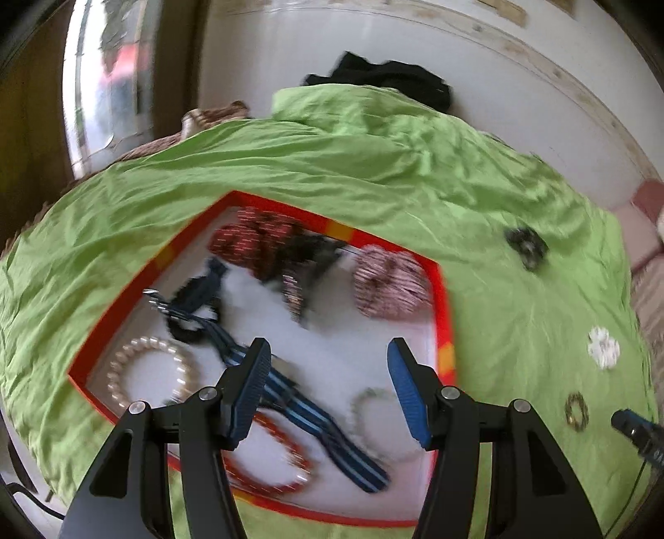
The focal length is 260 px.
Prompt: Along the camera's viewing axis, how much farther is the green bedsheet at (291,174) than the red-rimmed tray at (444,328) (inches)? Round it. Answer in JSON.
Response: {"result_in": 7}

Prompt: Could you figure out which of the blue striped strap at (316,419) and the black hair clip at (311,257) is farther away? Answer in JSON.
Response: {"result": "black hair clip"}

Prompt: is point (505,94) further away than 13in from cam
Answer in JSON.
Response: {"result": true}

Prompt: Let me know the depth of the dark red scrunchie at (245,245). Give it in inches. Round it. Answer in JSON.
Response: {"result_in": 8}

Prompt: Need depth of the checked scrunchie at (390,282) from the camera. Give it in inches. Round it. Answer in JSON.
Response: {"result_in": 9}

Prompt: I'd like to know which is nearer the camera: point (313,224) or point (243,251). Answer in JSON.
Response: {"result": "point (243,251)"}

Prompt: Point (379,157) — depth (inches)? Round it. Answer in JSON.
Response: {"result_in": 18}

